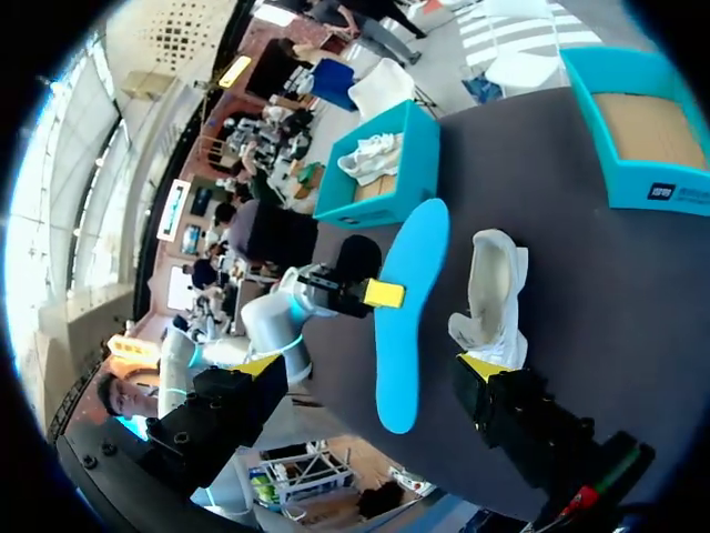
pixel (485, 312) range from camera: 0.334 metres.
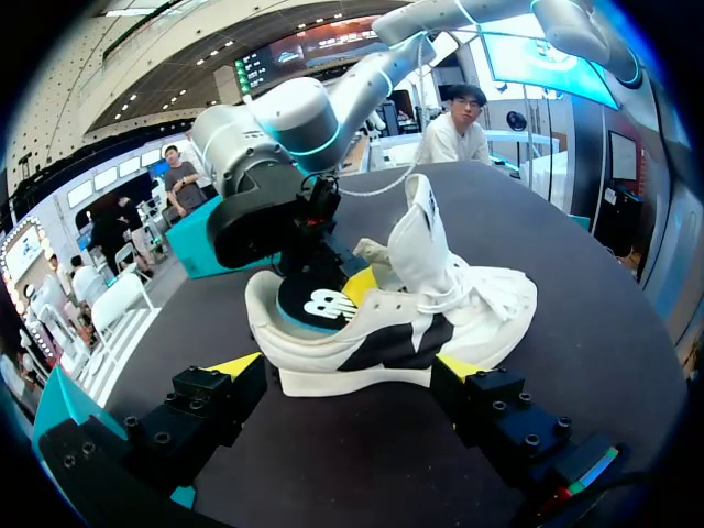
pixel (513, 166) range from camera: 3.076 metres.
